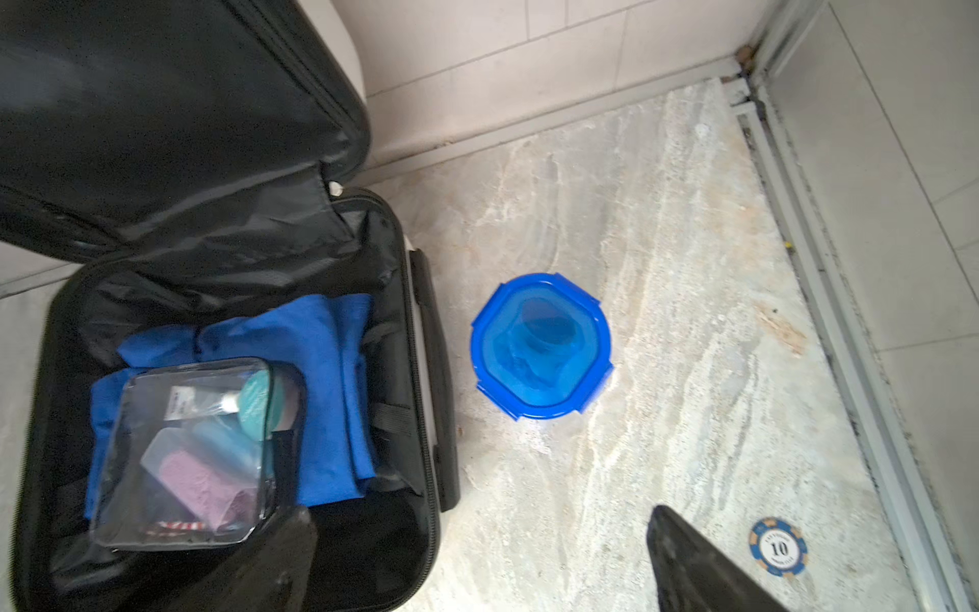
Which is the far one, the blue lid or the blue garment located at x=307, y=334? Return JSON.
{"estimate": "blue garment"}
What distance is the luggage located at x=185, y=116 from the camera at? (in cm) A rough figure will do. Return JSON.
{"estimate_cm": 26}
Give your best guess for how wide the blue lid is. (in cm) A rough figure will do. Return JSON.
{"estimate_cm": 9}
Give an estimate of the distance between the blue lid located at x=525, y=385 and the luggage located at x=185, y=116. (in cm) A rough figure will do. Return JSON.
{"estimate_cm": 31}
